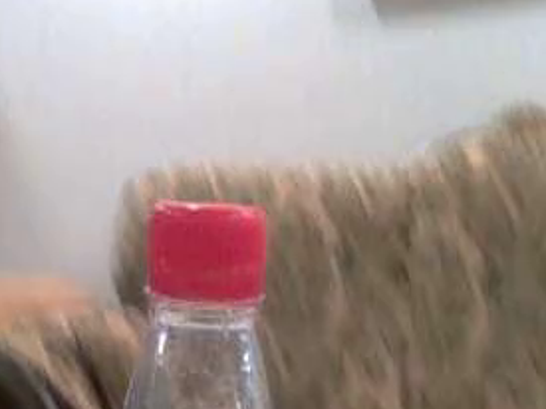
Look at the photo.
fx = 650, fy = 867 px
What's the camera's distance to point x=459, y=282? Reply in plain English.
1.52m from the camera.
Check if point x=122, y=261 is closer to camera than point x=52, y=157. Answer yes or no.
yes
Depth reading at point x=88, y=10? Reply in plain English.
2.07m or so.
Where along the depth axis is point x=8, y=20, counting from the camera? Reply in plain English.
About 2.12m from the camera.
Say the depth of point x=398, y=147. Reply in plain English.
Looks like 1.88m.
